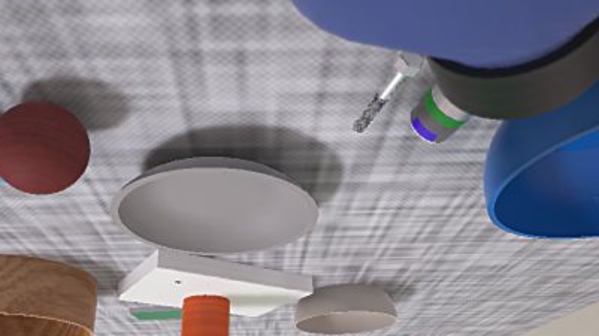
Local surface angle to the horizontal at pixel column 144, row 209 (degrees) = 40°
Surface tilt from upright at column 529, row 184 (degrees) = 29°
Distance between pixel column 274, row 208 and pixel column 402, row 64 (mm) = 91 mm
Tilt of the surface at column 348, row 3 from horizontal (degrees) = 38°
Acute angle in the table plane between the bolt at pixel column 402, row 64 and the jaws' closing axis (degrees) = 74°
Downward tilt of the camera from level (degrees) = 30°
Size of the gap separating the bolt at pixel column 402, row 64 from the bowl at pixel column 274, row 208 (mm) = 27 mm
